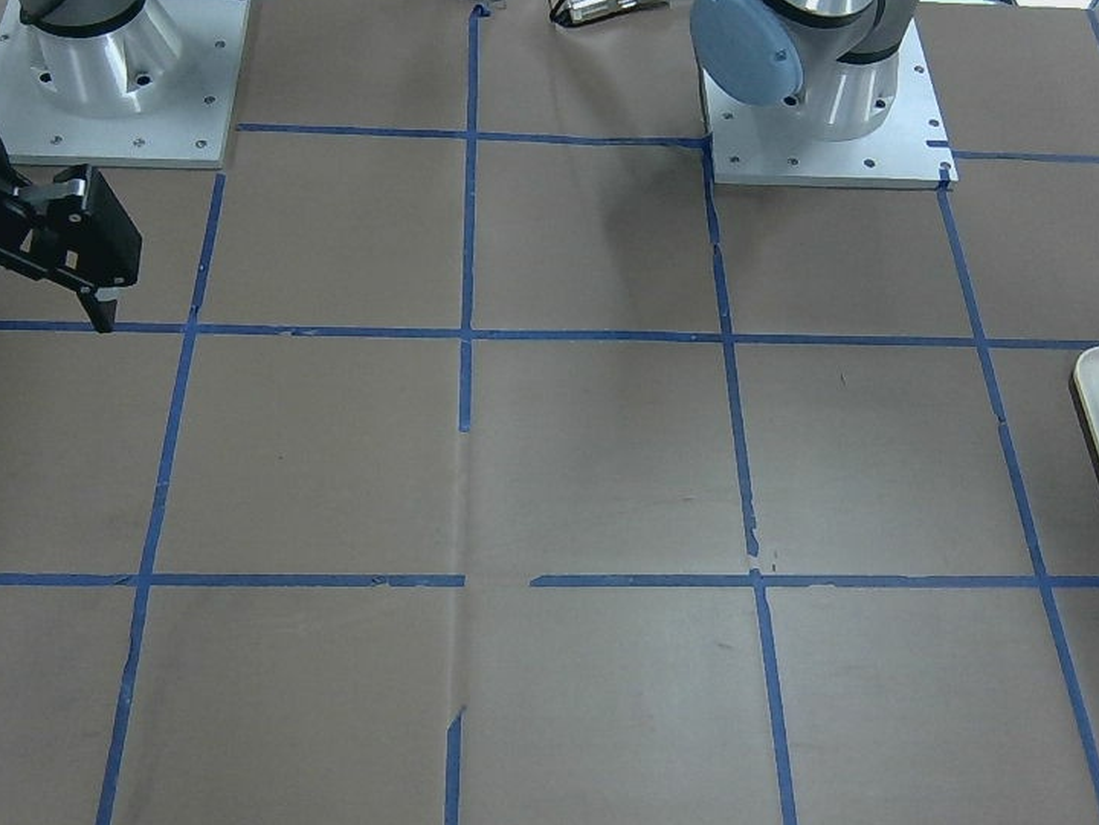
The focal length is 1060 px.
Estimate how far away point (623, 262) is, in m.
1.026
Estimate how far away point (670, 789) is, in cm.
77.9
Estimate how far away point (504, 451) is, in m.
0.911
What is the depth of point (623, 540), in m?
0.872
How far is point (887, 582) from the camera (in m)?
0.868
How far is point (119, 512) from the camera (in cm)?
86.7
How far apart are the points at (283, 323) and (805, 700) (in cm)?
55.4
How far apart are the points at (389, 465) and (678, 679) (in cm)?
29.7
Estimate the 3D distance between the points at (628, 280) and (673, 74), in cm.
28.6
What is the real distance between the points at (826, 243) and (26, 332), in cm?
75.0
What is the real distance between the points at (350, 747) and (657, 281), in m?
0.502
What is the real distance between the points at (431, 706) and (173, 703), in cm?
19.3
